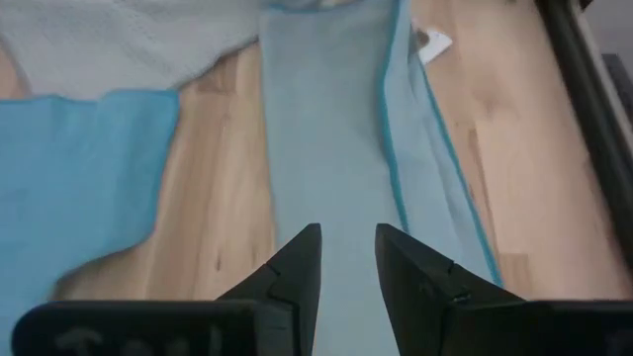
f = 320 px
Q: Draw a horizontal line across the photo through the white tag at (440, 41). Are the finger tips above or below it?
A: below
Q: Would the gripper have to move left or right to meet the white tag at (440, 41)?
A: right
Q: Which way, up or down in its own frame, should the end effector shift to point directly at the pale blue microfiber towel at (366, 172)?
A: down
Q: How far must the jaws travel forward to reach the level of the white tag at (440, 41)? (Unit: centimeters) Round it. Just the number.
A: 26
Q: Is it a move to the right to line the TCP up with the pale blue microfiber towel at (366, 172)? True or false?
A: true
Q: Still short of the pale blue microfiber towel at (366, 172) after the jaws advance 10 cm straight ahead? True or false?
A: true
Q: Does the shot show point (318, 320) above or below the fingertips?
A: below
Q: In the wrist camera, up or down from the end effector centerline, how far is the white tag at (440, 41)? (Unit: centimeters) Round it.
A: up: 7
